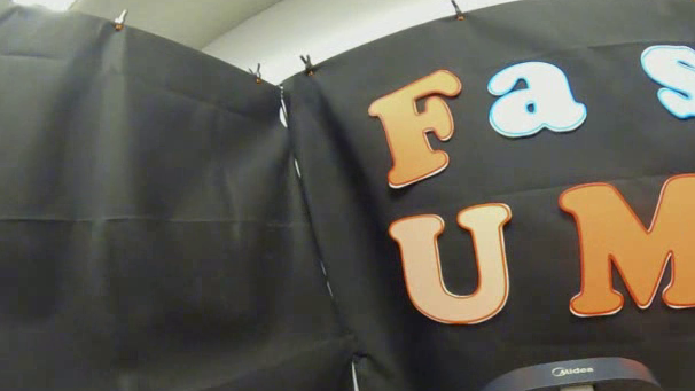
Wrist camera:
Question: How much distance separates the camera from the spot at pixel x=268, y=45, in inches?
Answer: 61

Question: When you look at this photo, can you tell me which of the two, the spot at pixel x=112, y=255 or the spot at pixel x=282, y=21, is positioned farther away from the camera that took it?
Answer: spot at pixel x=282, y=21

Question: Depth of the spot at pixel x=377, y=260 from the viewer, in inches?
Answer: 44

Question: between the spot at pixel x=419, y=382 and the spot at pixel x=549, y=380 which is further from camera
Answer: spot at pixel x=419, y=382

